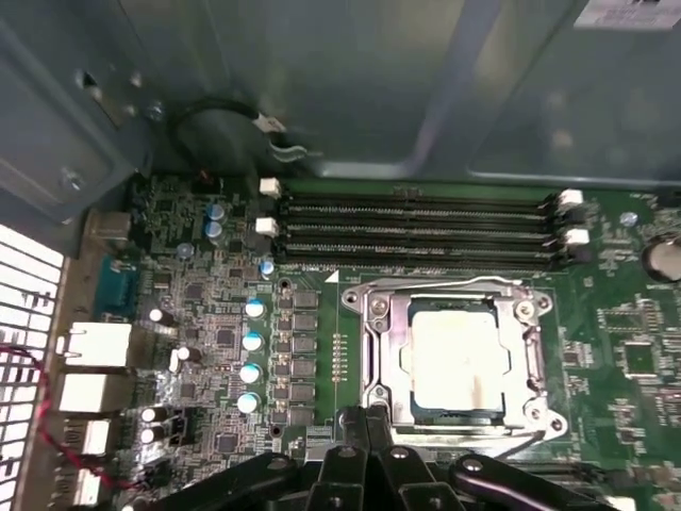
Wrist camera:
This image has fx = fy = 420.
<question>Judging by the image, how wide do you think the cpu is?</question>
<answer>50 millimeters</answer>
